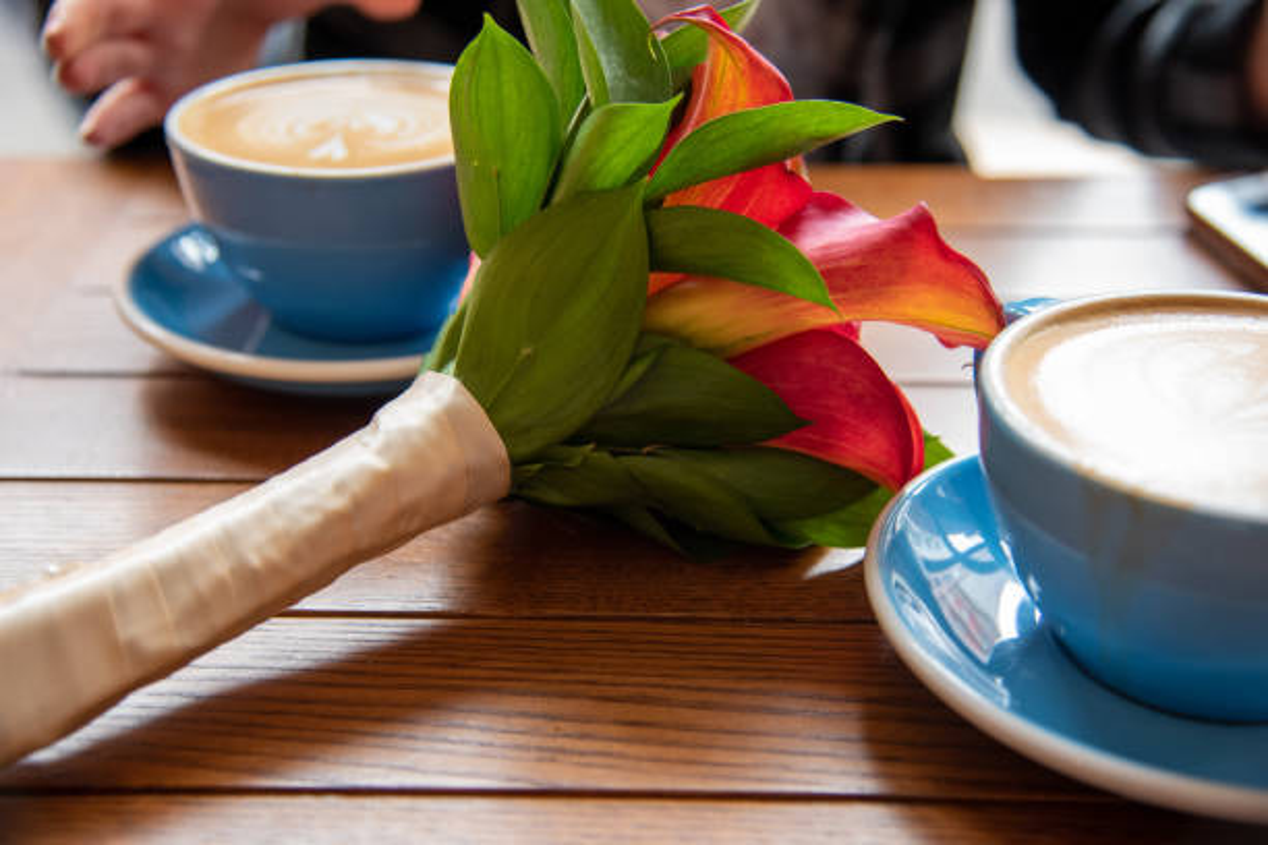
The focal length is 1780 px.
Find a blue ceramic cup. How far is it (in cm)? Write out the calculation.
Location: (330, 193)
Opposite edges: (210, 83), (450, 307)
Span in pixels = √((450 - 210)² + (307 - 83)²) = 328 px
Physical span ≈ 11.3 cm
Depth = focal length · physical span / span in pixels = 1780 · 11.3 / 328 = 61.3 cm
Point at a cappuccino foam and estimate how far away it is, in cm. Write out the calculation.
Location: (326, 119)
Opposite edges: (179, 123), (448, 117)
Span in pixels = √((448 - 179)² + (123 - 117)²) = 269 px
Physical span ≈ 9.6 cm
Depth = focal length · physical span / span in pixels = 1780 · 9.6 / 269 = 63.5 cm
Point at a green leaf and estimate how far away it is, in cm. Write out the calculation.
Location: (556, 317)
Opposite edges: (504, 442), (612, 191)
Span in pixels = √((612 - 504)² + (442 - 191)²) = 273 px
Physical span ≈ 7.7 cm
Depth = focal length · physical span / span in pixels = 1780 · 7.7 / 273 = 50.2 cm
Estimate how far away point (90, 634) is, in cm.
44.7
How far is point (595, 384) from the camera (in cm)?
50.3
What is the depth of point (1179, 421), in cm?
45.1
